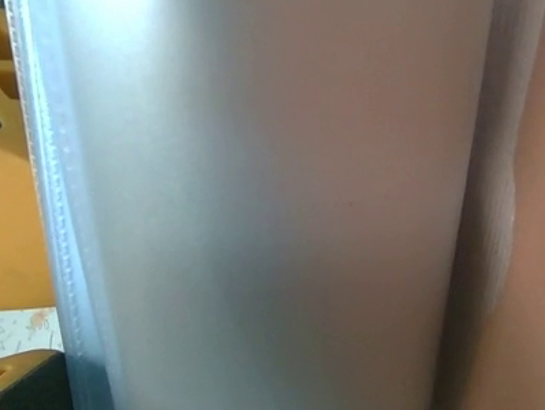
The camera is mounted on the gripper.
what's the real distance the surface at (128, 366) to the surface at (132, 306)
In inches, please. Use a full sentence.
The direct distance between the surface at (128, 366) and the surface at (132, 306) works out to 0.5 inches.

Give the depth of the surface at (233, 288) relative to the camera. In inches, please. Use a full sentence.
The camera is separated from the surface at (233, 288) by 2.7 inches.

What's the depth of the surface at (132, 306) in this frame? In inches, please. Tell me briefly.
The depth of the surface at (132, 306) is 2.9 inches.

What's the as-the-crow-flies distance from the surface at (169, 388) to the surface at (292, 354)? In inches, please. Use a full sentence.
The 3D distance between the surface at (169, 388) and the surface at (292, 354) comes to 0.8 inches.

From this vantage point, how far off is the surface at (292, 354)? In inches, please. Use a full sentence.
The surface at (292, 354) has a depth from the camera of 2.8 inches.

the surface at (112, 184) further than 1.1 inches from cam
yes

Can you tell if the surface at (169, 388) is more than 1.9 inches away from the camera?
yes

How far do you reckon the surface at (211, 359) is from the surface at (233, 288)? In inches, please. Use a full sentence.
The surface at (233, 288) lies at a distance from the surface at (211, 359) of about 0.5 inches.

